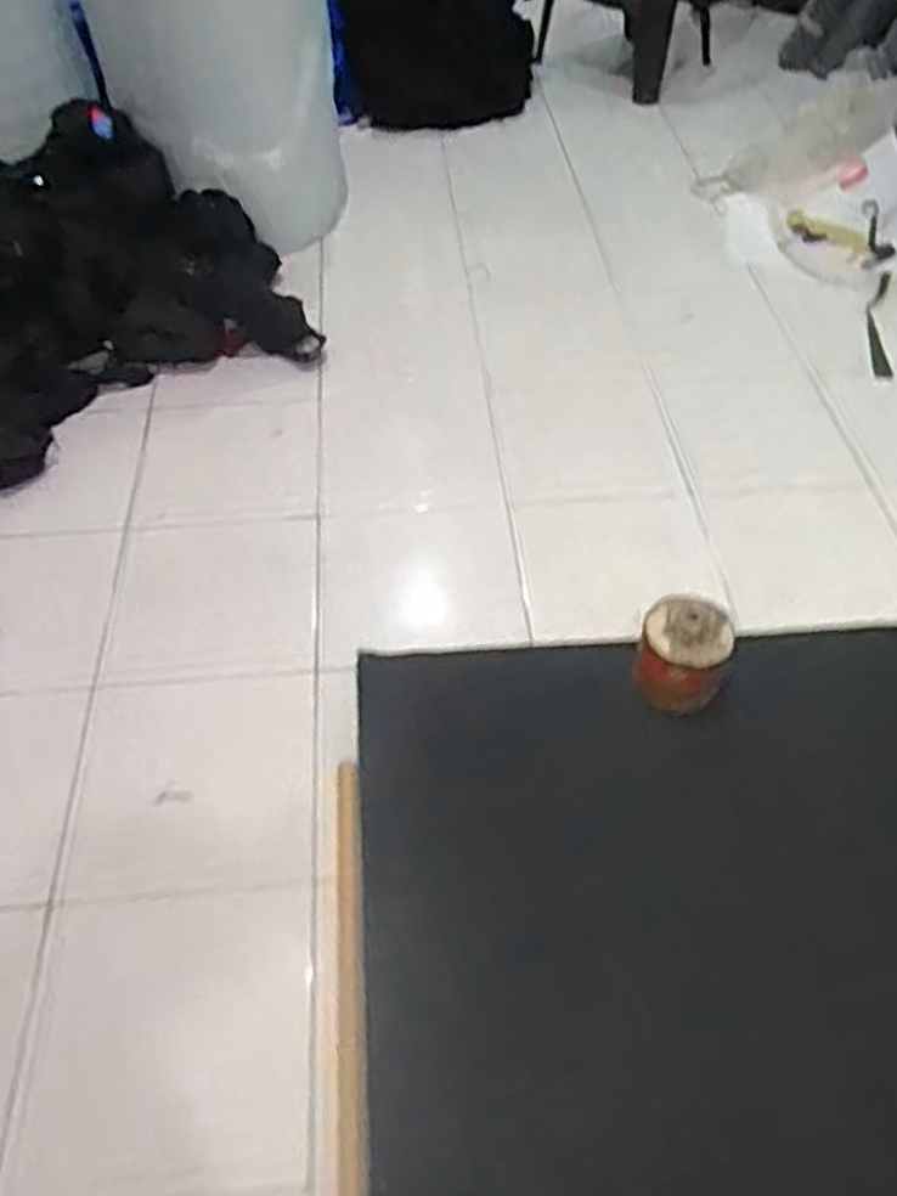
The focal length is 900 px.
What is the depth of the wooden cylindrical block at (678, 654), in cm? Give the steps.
Edges: (684, 593), (684, 714)
Physical size: about 21.6 cm
Apparent size = 714 - 593 = 121 px
Depth = focal length * physical size / apparent size = 900 * 21.6 / 121 = 160.7 cm
